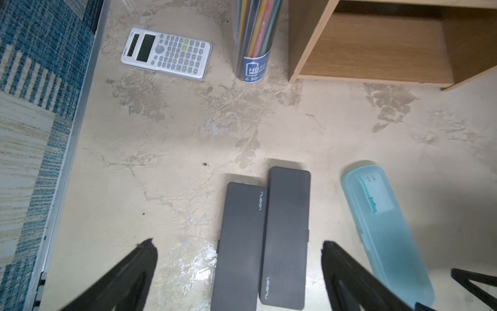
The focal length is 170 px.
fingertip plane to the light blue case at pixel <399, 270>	4 inches.
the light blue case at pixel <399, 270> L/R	Right.
